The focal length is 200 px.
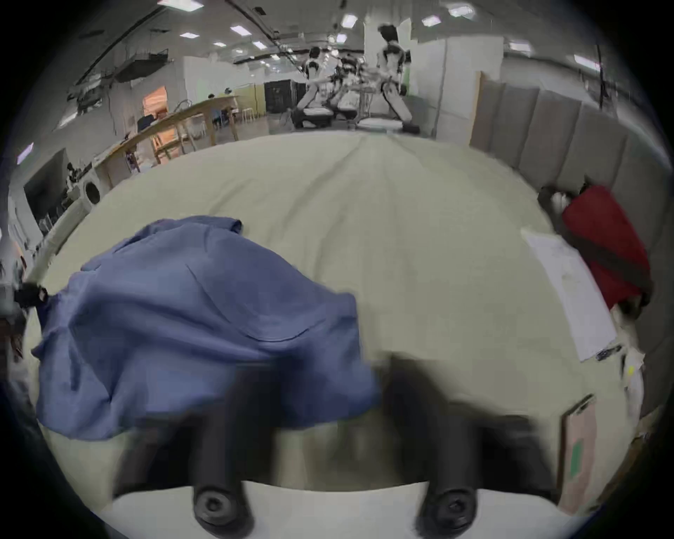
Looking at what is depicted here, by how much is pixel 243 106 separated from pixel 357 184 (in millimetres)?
7650

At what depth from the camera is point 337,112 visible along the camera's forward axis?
329.0 centimetres

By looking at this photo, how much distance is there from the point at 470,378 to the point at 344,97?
16.139 ft

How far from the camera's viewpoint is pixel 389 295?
0.494 feet

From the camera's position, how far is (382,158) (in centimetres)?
37.5

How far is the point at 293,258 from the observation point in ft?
0.588

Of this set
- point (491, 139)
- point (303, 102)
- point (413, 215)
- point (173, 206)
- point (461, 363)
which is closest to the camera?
point (461, 363)

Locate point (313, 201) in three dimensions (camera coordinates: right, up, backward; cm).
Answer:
(-3.1, 8.9, -24.7)

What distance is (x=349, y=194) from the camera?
0.258 meters

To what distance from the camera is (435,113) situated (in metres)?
2.026

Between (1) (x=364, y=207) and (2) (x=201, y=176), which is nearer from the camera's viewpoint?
(1) (x=364, y=207)

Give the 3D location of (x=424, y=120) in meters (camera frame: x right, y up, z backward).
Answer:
(1.345, 2.299, -2.307)

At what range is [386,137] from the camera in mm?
555

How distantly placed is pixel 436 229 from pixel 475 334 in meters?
0.126

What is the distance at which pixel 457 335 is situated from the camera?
0.409 feet

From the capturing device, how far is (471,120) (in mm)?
551

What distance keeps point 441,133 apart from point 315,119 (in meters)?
1.947

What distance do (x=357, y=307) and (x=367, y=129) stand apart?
84.93 inches

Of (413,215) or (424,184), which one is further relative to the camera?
(424,184)

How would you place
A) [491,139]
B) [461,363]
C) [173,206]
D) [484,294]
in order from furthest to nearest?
[491,139] → [173,206] → [484,294] → [461,363]

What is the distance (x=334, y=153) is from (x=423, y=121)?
10.196ft

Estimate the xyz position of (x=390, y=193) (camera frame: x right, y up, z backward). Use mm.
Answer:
(75, 108, -261)

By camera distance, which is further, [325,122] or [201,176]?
[325,122]
